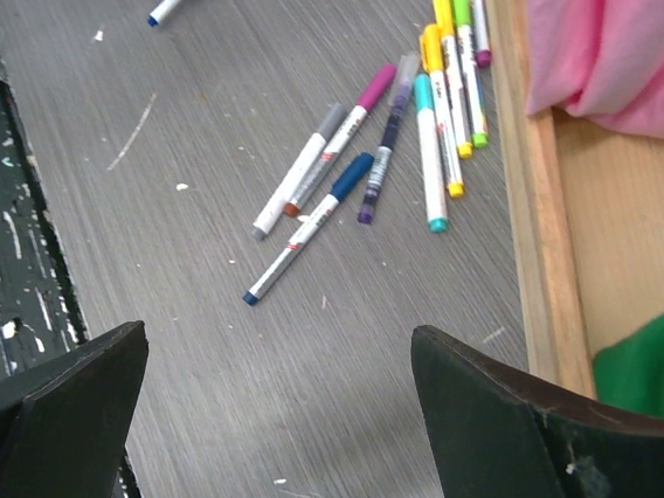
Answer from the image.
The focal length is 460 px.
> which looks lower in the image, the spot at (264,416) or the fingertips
The spot at (264,416).
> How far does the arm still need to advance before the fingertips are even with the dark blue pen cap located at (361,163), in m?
Roughly 0.199 metres.
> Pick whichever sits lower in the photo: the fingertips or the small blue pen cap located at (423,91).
The fingertips.
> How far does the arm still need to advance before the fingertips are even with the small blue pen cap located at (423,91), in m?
Roughly 0.244 metres.
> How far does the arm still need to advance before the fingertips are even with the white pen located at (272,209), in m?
Roughly 0.177 metres.
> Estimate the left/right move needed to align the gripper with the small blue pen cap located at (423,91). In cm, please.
10.6 centimetres to the right.
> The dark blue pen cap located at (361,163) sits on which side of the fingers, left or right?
Right.
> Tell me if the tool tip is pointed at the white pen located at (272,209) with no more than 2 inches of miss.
No.
